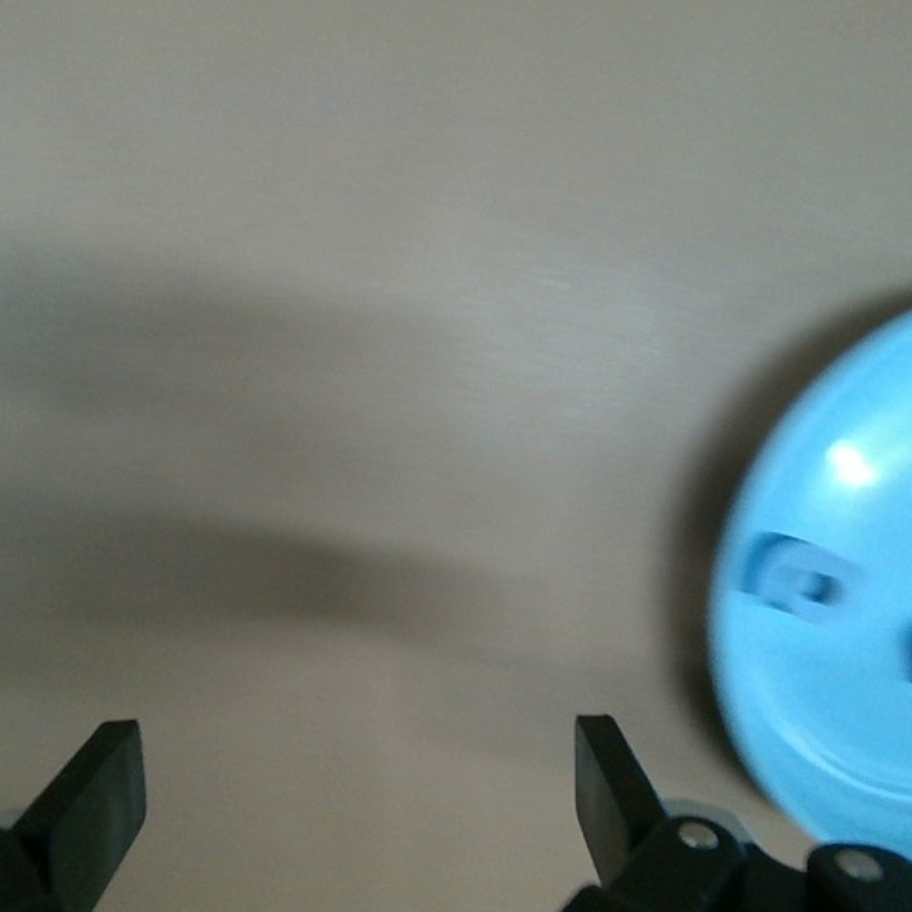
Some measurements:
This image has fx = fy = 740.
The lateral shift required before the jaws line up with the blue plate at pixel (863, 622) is 16 centimetres to the right.
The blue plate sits 24 centimetres from the camera.
